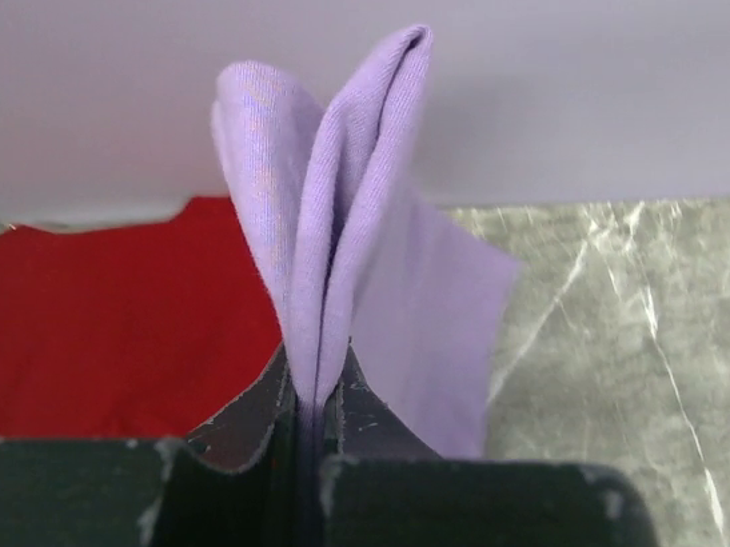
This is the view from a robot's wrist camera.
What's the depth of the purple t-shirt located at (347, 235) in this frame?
11.7 cm.
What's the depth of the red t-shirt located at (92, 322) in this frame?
32.3 cm.
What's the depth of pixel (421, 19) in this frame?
19.5 cm.
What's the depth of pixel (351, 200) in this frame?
12.3 cm.
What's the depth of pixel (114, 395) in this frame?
30.9 cm.
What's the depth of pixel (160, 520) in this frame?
3.3 cm.
